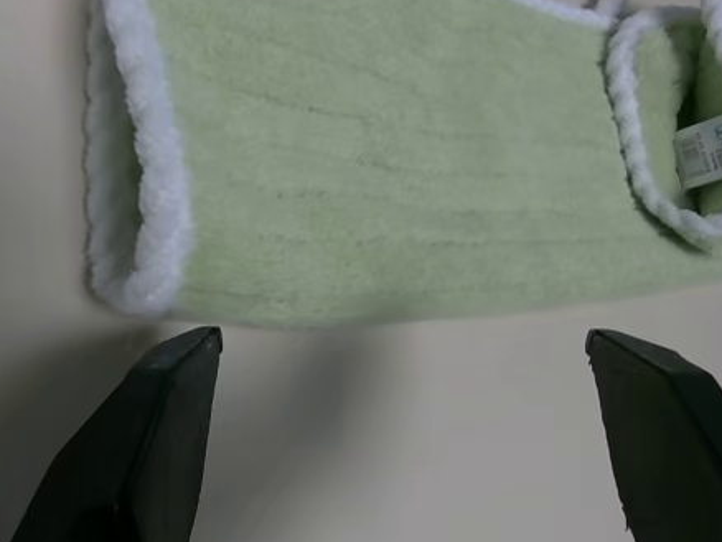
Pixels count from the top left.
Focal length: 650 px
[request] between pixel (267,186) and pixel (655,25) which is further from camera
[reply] Pixel (655,25)
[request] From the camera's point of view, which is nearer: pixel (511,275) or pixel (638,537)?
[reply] Pixel (638,537)
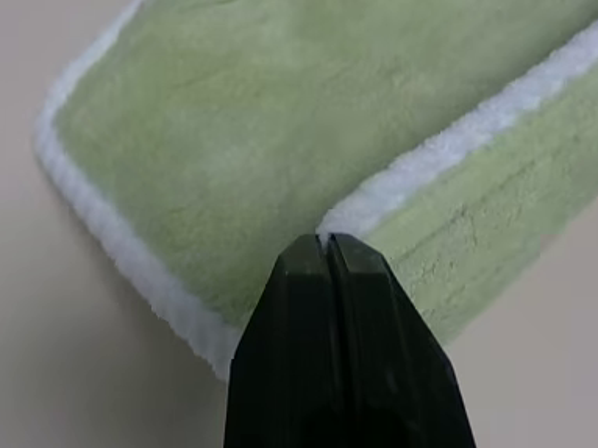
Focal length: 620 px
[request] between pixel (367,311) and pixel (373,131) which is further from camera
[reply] Pixel (373,131)
